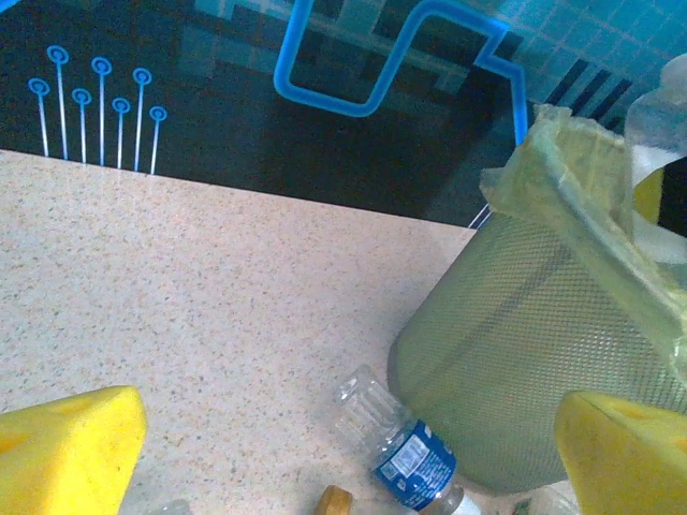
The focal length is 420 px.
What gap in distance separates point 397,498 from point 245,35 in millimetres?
454

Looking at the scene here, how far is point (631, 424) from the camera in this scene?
72 millimetres

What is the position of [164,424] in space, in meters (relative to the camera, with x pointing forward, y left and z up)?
(0.342, 0.147, -0.138)

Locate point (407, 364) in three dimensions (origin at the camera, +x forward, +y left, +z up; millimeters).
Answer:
(425, -65, -109)

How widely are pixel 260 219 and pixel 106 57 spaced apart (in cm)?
23.5

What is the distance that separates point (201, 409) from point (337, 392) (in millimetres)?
119

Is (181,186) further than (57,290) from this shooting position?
Yes

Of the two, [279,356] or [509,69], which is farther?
[509,69]

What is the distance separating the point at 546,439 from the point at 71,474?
327mm

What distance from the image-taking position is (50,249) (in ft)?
1.314

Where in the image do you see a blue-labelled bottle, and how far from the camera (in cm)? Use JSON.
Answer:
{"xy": [413, 460], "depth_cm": 34.3}

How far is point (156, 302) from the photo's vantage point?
16.09 inches

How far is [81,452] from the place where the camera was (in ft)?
0.241

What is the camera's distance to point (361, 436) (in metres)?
0.372

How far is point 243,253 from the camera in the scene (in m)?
0.490

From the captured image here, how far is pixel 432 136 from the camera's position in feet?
1.828

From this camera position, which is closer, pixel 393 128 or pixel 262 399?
pixel 262 399

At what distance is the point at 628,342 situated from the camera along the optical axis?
23.8 cm
